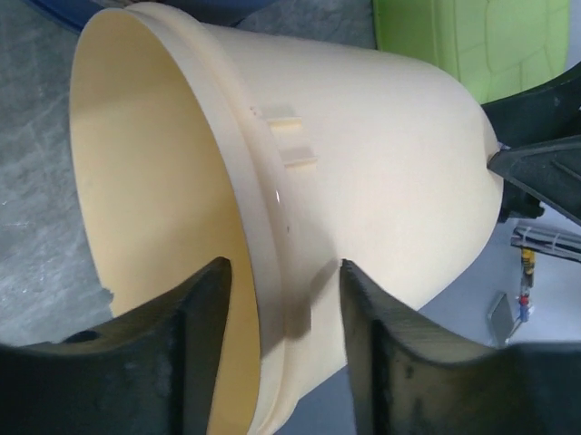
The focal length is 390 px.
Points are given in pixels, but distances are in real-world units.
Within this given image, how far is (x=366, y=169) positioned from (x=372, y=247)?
3.5 centimetres

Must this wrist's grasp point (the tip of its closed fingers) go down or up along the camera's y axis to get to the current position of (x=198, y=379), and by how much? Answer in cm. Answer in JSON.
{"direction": "down", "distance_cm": 2.4}

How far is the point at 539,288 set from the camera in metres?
0.986

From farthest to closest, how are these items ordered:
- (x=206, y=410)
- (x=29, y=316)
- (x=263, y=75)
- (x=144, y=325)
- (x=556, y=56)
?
(x=556, y=56) > (x=29, y=316) > (x=263, y=75) > (x=206, y=410) > (x=144, y=325)

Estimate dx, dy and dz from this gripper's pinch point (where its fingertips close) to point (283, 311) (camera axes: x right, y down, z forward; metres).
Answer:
(0.000, 0.014, -0.013)

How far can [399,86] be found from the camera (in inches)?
8.05

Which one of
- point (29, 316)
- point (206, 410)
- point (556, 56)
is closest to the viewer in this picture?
point (206, 410)

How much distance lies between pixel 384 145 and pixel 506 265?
2.509ft

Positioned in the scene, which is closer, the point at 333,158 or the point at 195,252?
the point at 333,158

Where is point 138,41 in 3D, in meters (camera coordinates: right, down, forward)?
(-0.073, -0.085, 0.190)

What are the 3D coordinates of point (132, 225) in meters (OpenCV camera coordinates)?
(-0.104, 0.005, 0.260)

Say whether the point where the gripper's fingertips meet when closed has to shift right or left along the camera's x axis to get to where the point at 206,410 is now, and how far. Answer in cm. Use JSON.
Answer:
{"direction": "left", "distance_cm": 2.2}

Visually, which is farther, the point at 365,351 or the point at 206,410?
the point at 206,410

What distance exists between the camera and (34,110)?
27.5 centimetres

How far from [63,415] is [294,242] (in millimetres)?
93

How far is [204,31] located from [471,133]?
17.2 cm

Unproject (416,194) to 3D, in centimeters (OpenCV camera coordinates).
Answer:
(6.3, -1.1, 19.3)

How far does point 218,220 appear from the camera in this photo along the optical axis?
0.842 feet

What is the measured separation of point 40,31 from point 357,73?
224 mm

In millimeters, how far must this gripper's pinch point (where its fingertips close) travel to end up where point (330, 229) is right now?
23

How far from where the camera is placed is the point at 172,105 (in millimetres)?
231

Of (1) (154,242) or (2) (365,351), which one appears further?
(1) (154,242)

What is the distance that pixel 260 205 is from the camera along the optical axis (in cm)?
12.8

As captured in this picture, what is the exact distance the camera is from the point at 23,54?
0.265 meters

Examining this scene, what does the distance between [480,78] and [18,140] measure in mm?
469

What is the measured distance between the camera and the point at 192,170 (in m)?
0.253

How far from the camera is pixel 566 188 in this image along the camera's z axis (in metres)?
0.247
